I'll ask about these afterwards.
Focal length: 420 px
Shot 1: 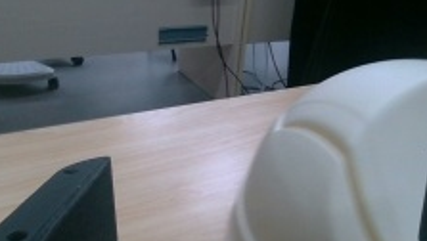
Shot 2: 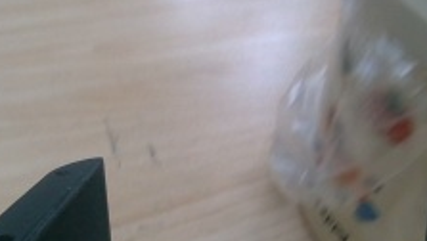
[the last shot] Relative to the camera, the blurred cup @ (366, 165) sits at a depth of 0.15 meters.
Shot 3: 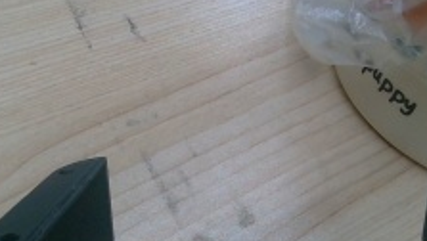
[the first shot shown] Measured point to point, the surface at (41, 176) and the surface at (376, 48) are 1.25 meters apart.
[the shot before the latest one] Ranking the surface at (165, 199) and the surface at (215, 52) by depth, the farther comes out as the surface at (215, 52).
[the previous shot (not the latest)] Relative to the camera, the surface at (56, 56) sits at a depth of 0.31 meters.
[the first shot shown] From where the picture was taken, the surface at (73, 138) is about 0.47 meters away.
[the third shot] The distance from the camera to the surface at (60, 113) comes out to 0.16 meters.
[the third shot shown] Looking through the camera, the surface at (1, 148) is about 0.15 meters away.
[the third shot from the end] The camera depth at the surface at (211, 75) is 1.93 meters.
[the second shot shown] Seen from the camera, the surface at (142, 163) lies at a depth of 0.24 meters.
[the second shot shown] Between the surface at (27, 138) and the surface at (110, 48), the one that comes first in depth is the surface at (27, 138).
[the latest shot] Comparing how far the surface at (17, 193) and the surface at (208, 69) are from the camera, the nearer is the surface at (17, 193).
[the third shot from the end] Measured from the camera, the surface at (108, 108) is 1.79 meters away.
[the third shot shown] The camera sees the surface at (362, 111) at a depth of 0.16 meters.
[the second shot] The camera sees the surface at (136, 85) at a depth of 0.29 meters.
